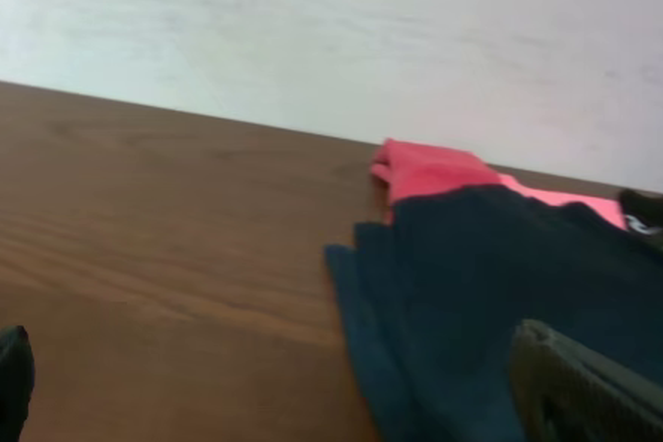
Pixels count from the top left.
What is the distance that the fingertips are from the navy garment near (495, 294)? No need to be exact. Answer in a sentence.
The distance from the fingertips to the navy garment near (495, 294) is 11 inches.
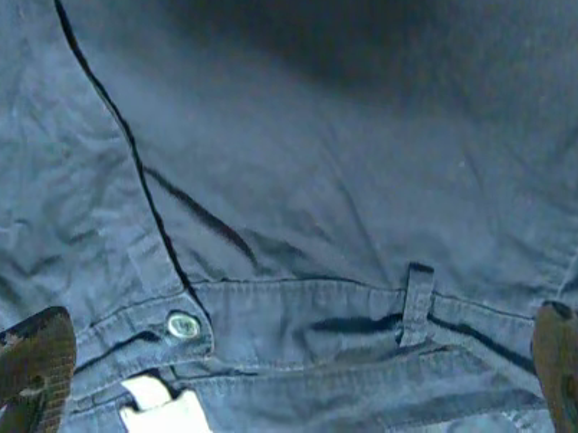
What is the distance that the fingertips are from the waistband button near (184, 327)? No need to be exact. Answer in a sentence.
The distance from the fingertips to the waistband button near (184, 327) is 6 inches.
